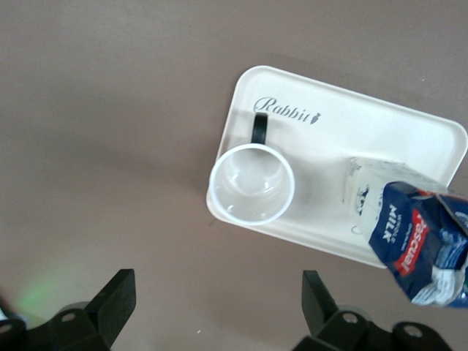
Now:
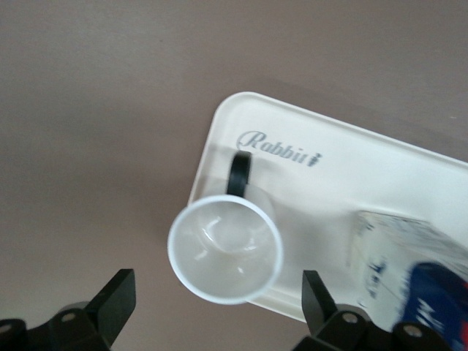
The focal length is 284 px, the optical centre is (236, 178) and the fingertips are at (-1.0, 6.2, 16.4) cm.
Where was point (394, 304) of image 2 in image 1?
[373, 214]
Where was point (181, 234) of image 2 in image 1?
[217, 177]
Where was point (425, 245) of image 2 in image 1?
[398, 175]
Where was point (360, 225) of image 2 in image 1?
[352, 168]
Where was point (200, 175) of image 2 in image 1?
[225, 135]
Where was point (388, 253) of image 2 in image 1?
[370, 181]
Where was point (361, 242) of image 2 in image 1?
[352, 180]
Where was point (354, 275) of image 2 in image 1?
[347, 206]
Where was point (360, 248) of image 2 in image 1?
[351, 185]
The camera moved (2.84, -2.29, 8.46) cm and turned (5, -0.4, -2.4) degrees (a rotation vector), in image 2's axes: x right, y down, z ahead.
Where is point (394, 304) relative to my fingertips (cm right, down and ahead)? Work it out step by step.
Same point in image 1: (373, 214)
Lens distortion: small
With the camera's turn undone = (373, 214) rotated by (-5, 0.4, 2.4) degrees = (375, 246)
Disparity in y = 246 - 304 = -58 px
Pixels from centre = 246 - 178 = 68 px
Depth = (focal length · move down - pixels from centre · move ahead) / disparity = (284 · (-2.29) - 68 · 8.46) / (-58) = (-650.36 - 575.28) / (-58) = -1225.64 / (-58) = 21.1 cm
Right of the camera = (x - centre x) · depth / focal length = (394 - 236) · 21.1 / 284 = 11.7 cm
Down from the camera = (y - centre y) · depth / focal length = (304 - 178) · 21.1 / 284 = 9.4 cm
Offset = (right, down, depth) - fingertips = (11.7, 9.4, 21.1) - (-1.0, 6.2, 16.4) = (12.7, 3.2, 4.7) cm
Between the fingers? no
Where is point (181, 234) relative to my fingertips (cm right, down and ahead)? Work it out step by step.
Same point in image 1: (217, 177)
Lens distortion: small
With the camera's turn undone = (217, 177) rotated by (-5, 0.4, 2.4) degrees = (218, 201)
Disparity in x = 218 - 181 = 37 px
Pixels from centre = 218 - 236 = -18 px
Depth = (focal length · move right - pixels from centre · move ahead) / disparity = (284 · 2.84 - (-18) · 8.46) / 37 = (806.56 - (-152.28)) / 37 = 958.84 / 37 = 25.9 cm
Right of the camera = (x - centre x) · depth / focal length = (181 - 236) · 25.9 / 284 = -5.0 cm
Down from the camera = (y - centre y) · depth / focal length = (234 - 178) · 25.9 / 284 = 5.1 cm
Offset = (right, down, depth) - fingertips = (-5.0, 5.1, 25.9) - (-1.0, 6.2, 16.4) = (-4.0, -1.1, 9.5) cm
Between the fingers? no
